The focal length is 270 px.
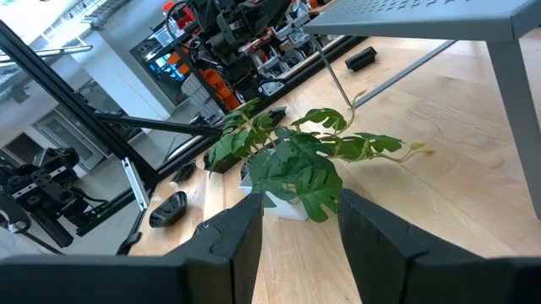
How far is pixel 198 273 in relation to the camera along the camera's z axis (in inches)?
1.60

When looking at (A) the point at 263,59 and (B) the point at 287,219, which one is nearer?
(B) the point at 287,219

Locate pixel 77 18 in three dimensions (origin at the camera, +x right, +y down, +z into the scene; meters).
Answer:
(-2.843, -1.988, 3.946)

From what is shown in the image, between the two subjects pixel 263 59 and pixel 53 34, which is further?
pixel 53 34

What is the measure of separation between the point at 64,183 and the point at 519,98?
0.838m

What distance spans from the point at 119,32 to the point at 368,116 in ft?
16.559

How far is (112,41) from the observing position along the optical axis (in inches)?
170.45

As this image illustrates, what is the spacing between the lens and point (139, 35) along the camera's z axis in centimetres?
439.9

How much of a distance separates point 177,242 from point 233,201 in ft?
0.374

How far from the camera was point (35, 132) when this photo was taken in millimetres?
3993

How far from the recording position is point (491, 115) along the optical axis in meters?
0.276

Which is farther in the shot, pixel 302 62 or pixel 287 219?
pixel 302 62

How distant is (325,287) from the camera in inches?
9.23

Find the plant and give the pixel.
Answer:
(301,203)

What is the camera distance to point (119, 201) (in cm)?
72.3

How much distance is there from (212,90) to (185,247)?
111.44 inches

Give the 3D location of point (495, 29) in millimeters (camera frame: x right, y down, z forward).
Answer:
(96, -54, 116)

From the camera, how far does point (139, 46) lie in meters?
4.434
